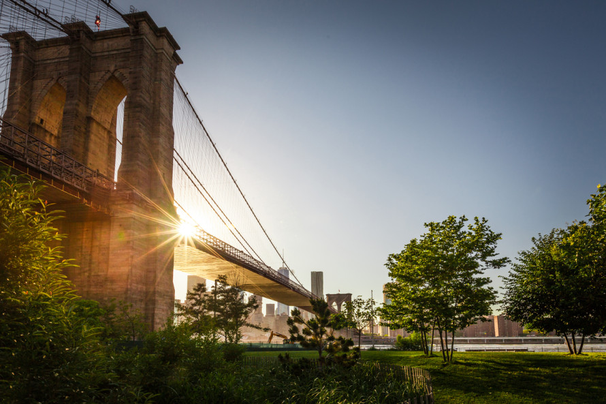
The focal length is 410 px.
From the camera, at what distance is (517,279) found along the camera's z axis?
1156 inches

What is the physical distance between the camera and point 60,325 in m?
6.12

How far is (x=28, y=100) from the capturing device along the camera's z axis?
32594 mm

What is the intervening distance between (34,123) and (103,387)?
30.2 metres

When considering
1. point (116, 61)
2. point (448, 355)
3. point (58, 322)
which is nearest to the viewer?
point (58, 322)

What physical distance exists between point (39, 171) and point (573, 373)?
2813 cm

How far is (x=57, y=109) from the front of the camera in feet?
113

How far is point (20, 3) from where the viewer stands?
28.8 metres

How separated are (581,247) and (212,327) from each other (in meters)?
14.8

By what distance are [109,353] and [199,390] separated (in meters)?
2.33

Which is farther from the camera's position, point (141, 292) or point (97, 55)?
point (97, 55)

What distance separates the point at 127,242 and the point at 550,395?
79.3 ft

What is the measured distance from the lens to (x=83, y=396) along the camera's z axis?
6309 millimetres

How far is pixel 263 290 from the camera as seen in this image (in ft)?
225

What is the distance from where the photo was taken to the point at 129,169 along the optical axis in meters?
28.1

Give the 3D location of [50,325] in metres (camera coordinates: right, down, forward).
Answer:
(-3.72, 1.81, 6.02)

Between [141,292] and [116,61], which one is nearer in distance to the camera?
[141,292]

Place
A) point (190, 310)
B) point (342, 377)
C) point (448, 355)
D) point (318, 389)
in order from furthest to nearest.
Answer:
point (190, 310) > point (448, 355) > point (342, 377) > point (318, 389)

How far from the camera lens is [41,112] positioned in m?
32.8

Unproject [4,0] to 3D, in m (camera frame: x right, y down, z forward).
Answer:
(-19.46, -13.13, 26.66)

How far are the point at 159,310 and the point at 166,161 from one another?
35.9ft

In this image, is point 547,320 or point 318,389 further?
point 547,320

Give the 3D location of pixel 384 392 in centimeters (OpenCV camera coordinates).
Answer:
(259, 605, 1302)
